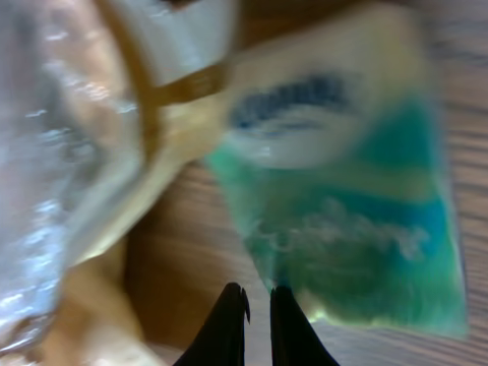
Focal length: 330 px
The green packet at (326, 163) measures 2.7in across.
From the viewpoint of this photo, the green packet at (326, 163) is 4.0in away.
